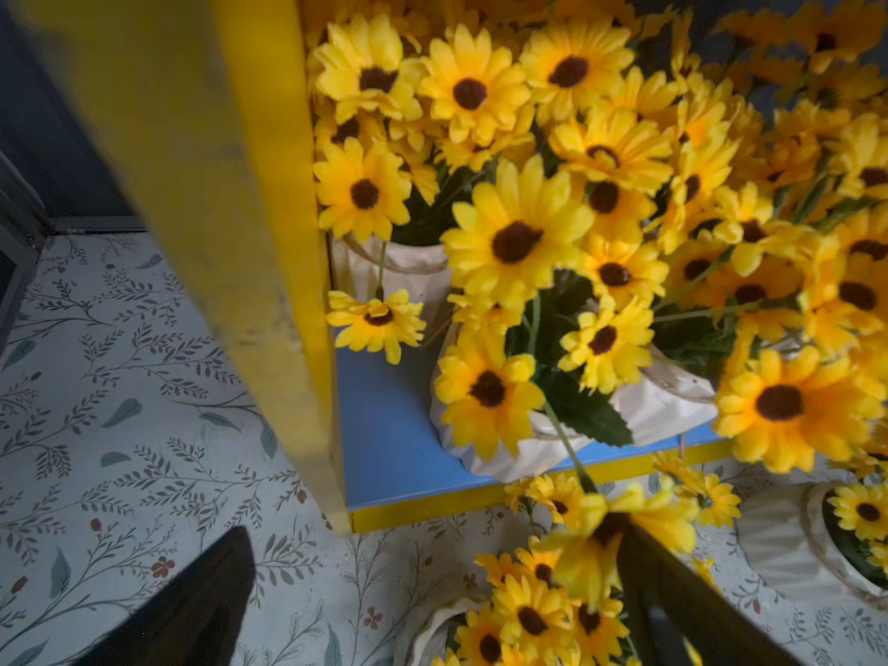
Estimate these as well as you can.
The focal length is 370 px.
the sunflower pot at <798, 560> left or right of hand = right
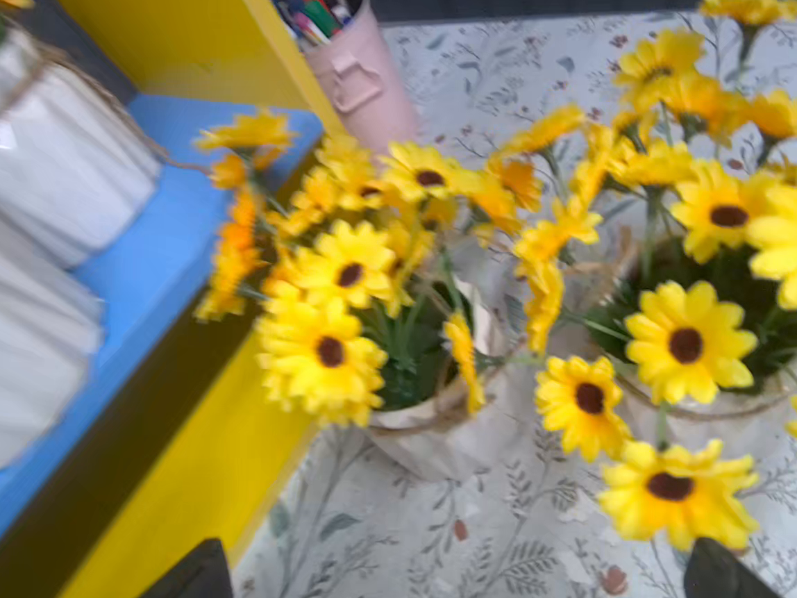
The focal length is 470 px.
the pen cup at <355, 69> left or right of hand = left
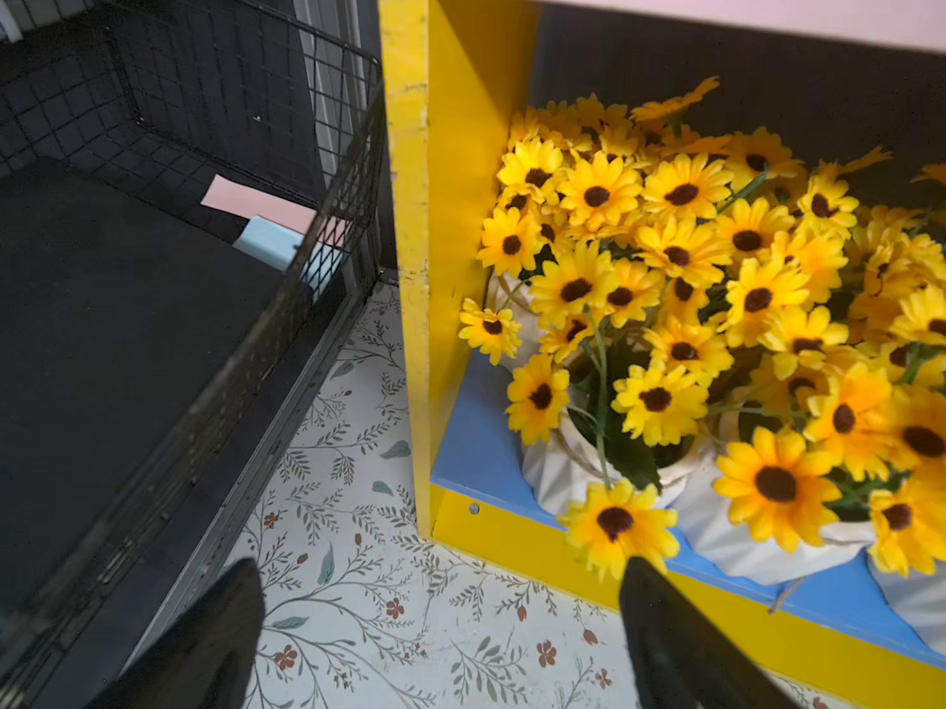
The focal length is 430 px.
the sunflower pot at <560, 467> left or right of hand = right
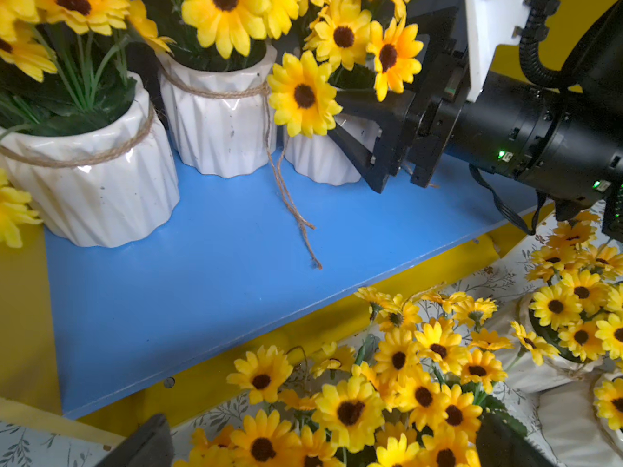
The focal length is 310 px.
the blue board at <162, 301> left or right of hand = left
